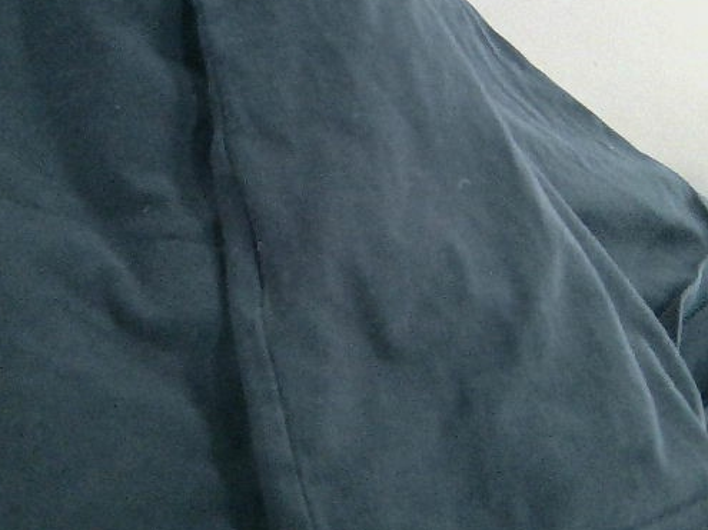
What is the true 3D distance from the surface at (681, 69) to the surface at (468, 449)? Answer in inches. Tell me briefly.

Somewhere around 11.0 inches.

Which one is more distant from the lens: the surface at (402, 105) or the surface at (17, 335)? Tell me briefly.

The surface at (402, 105) sits farther back.

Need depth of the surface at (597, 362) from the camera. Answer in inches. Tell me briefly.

7.0 inches.

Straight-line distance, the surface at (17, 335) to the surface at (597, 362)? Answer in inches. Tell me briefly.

Straight line: 5.6 inches.

